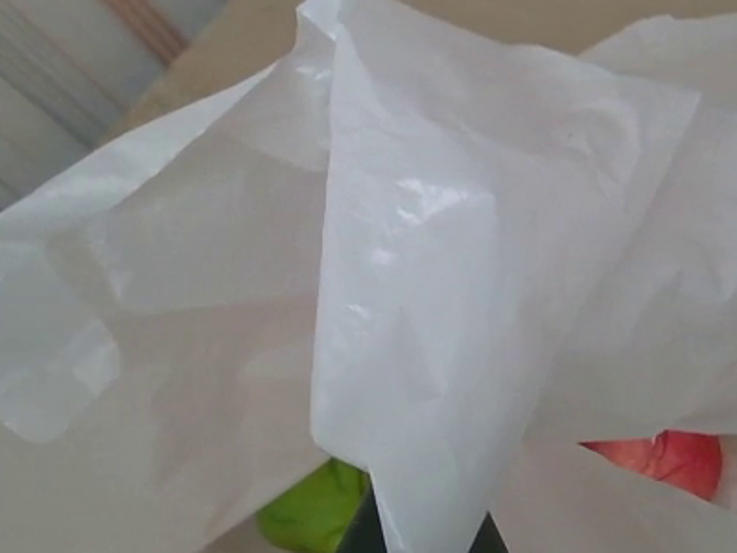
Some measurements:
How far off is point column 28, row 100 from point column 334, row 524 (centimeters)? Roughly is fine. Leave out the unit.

52

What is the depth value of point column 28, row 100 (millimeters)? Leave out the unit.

640

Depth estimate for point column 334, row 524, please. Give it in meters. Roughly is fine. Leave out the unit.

0.28

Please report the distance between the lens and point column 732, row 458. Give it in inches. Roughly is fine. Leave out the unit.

11

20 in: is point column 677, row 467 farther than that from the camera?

No.

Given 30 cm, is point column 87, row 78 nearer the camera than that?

No.

